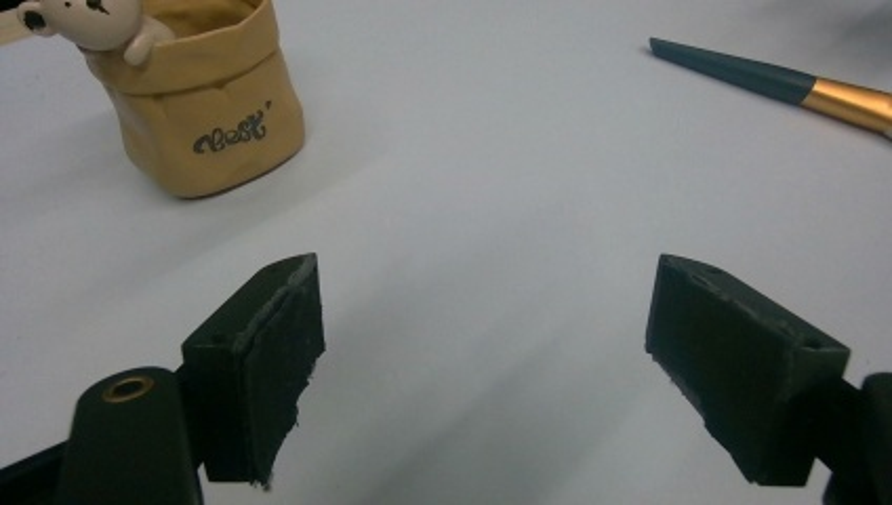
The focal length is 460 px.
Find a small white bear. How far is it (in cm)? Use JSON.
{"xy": [104, 26], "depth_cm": 15.0}
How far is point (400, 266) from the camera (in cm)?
20.8
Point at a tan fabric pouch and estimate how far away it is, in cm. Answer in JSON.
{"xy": [205, 102], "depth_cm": 18.8}
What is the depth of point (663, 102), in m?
0.278
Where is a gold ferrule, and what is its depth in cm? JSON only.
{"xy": [857, 104], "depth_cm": 26.2}
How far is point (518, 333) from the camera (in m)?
0.191
